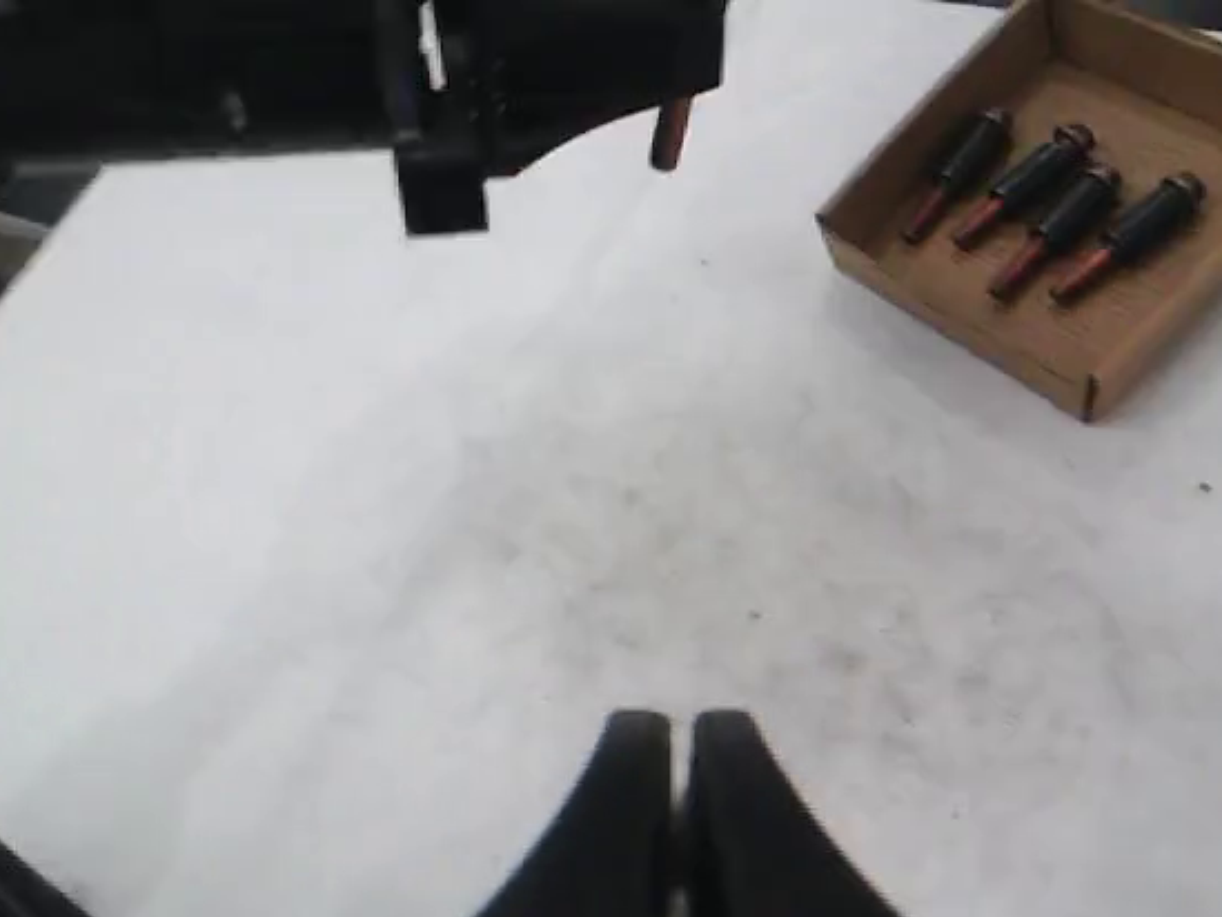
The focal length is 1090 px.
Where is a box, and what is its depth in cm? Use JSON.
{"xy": [1169, 99], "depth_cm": 49.2}
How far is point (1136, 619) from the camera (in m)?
0.415
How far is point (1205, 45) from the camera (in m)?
0.458
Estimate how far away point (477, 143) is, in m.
0.268
